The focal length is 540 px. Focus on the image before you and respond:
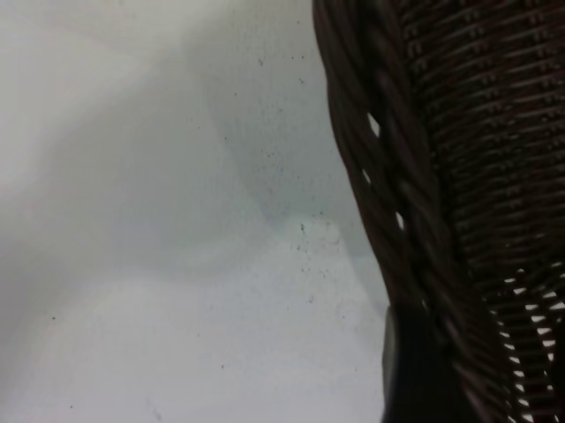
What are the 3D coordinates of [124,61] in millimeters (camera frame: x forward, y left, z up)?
(196, 59, 57)

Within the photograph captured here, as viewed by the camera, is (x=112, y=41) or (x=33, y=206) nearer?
(x=112, y=41)

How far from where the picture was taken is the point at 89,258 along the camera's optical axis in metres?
0.224

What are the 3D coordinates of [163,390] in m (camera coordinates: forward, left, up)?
(0.253, 0.058, -0.081)

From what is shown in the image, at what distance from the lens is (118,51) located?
19.4 cm

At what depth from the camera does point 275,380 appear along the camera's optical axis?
0.256 m

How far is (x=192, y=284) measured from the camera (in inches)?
9.16

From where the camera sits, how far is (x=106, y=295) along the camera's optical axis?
0.232m

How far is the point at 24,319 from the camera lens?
23.3cm

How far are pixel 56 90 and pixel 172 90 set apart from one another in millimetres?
41

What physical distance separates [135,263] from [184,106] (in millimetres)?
70

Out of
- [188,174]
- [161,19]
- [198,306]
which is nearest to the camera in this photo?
[161,19]

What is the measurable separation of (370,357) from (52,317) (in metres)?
0.143

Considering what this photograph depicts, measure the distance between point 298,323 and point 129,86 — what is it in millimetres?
124

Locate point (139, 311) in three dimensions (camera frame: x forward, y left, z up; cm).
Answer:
(23.6, 6.5, -4.1)

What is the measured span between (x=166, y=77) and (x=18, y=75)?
2.03 inches

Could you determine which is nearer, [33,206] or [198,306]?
[33,206]

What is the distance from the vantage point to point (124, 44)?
0.194 meters

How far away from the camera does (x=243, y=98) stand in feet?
0.669

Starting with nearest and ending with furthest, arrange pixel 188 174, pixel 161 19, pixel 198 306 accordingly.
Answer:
pixel 161 19 < pixel 188 174 < pixel 198 306

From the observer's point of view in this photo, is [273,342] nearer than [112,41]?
No

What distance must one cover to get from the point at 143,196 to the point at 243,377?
99mm

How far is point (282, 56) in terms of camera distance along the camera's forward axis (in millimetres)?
199
